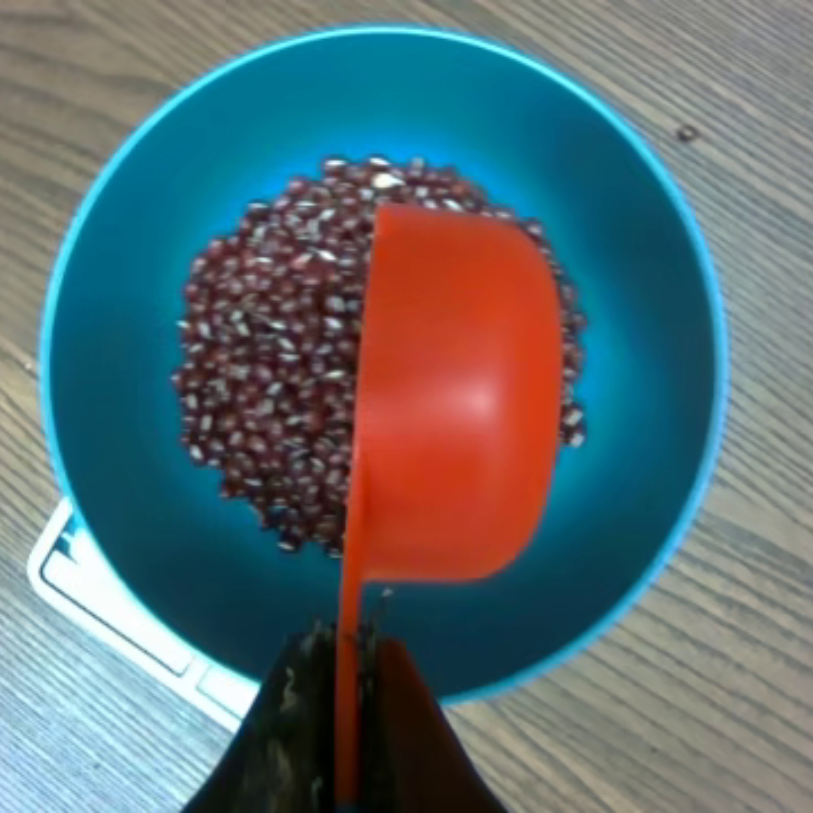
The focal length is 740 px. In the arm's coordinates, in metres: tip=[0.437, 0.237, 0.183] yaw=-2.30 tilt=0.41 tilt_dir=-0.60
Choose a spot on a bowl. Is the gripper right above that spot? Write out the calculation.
Bowl: at (398, 91)
Spot straight below the gripper: (393, 486)
Offset right in the picture ≈ 0.002 m
Offset up in the picture ≈ 0.116 m
Picture right, in the arm's axes = (cos(yaw), sin(yaw)) = (cos(-2.30), sin(-2.30)) = (-0.666, -0.746)
Picture up, in the arm's axes = (-sin(yaw), cos(yaw)) = (0.746, -0.666)
Move = offset right × picture right + offset up × picture up = 0.002 × (-0.666, -0.746) + 0.116 × (0.746, -0.666) = (0.085, -0.079) m
New position = tip + move = (0.437, 0.237) + (0.085, -0.079) = (0.522, 0.158) m
Distance to move = √(0.085² + (-0.079)²) = 0.116 m
Lined up (within 0.02 m)? 0.116 ≥ 0.02, so no
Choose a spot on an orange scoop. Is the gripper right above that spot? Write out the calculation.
Orange scoop: at (457, 391)
Spot straight below the gripper: (393, 486)
Offset right in the picture ≈ 0.012 m
Offset up in the picture ≈ 0.036 m
Picture right, in the arm's axes = (cos(yaw), sin(yaw)) = (cos(-2.30), sin(-2.30)) = (-0.666, -0.746)
Picture up, in the arm's axes = (-sin(yaw), cos(yaw)) = (0.746, -0.666)
Move = offset right × picture right + offset up × picture up = 0.012 × (-0.666, -0.746) + 0.036 × (0.746, -0.666) = (0.019, -0.033) m
New position = tip + move = (0.437, 0.237) + (0.019, -0.033) = (0.456, 0.204) m
Distance to move = √(0.019² + (-0.033)²) = 0.038 m
Lined up (within 0.02 m)? 0.038 ≥ 0.02, so no
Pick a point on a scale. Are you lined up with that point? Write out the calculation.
Scale: at (71, 574)
Spot straight below the gripper: (393, 486)
Offset right in the picture ≈ -0.120 m
Offset up in the picture ≈ -0.034 m
Picture right, in the arm's axes = (cos(yaw), sin(yaw)) = (cos(-2.30), sin(-2.30)) = (-0.666, -0.746)
Picture up, in the arm's axes = (-sin(yaw), cos(yaw)) = (0.746, -0.666)
Move = offset right × picture right + offset up × picture up = -0.120 × (-0.666, -0.746) + (-0.034) × (0.746, -0.666) = (0.055, 0.112) m
New position = tip + move = (0.437, 0.237) + (0.055, 0.112) = (0.492, 0.349) m
Distance to move = √(0.055² + 0.112²) = 0.125 m
Lined up (within 0.02 m)? 0.125 ≥ 0.02, so no
